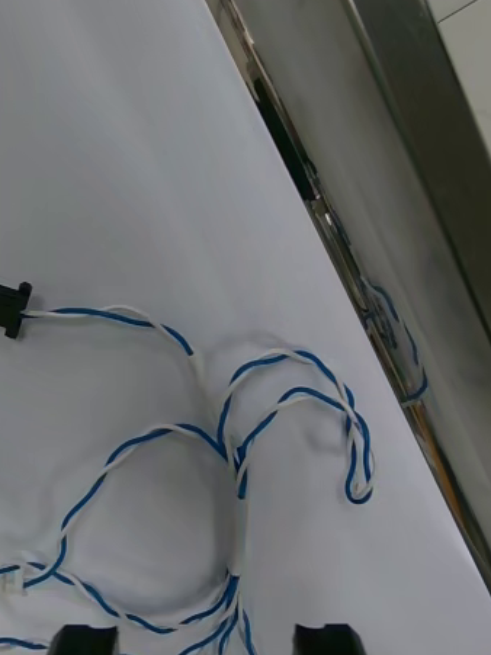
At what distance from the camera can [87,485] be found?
127mm

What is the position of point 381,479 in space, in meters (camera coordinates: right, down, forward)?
(0.031, 0.035, 0.132)

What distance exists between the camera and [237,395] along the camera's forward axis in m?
0.126

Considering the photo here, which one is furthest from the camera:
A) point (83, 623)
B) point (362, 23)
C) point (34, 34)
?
point (83, 623)

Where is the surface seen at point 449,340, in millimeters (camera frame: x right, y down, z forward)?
(39, 3, 111)

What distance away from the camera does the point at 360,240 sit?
0.122m

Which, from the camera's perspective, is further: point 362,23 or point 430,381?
point 430,381

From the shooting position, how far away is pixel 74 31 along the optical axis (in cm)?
11.2

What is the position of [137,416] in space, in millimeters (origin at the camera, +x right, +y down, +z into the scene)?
(-24, 20, 125)

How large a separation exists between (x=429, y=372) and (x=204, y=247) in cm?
5.4

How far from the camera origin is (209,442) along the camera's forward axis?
12.7 cm

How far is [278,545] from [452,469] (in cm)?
4.3

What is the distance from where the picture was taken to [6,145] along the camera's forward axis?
11.4cm

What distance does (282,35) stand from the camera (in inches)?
4.33

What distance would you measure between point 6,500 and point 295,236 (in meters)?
0.088

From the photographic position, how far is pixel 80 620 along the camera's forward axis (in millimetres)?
132

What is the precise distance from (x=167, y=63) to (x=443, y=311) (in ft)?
0.234

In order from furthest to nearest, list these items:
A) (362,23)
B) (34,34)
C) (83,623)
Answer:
(83,623) > (34,34) > (362,23)

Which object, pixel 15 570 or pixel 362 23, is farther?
pixel 15 570

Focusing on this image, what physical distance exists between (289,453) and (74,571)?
58mm

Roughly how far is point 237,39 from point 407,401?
0.272 feet

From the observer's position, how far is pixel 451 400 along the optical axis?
122 millimetres

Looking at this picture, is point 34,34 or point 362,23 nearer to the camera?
point 362,23
